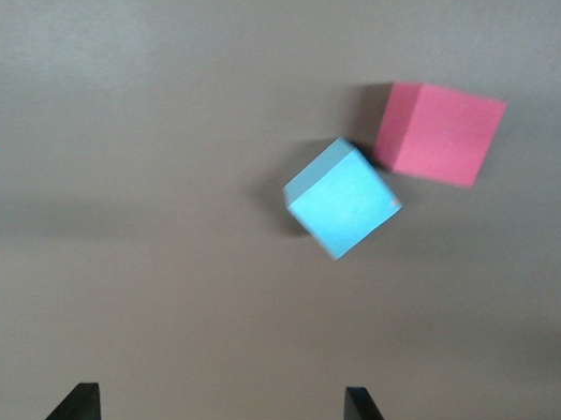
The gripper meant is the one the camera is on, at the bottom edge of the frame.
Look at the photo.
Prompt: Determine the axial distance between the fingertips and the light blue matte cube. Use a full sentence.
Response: The forward offset of the light blue matte cube from the gripper's fingertips along the gripper's pointing direction is 14.8 centimeters.

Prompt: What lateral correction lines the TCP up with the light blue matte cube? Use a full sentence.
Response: The left-right offset of the light blue matte cube with respect to the end effector is 7.6 centimeters right.

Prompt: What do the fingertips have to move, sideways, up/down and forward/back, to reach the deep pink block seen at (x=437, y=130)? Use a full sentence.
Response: The fingertips will meet the deep pink block seen at (x=437, y=130) after a gripper-frame move of 13.8 centimeters right, 13.3 centimeters up and 13.0 centimeters forward.

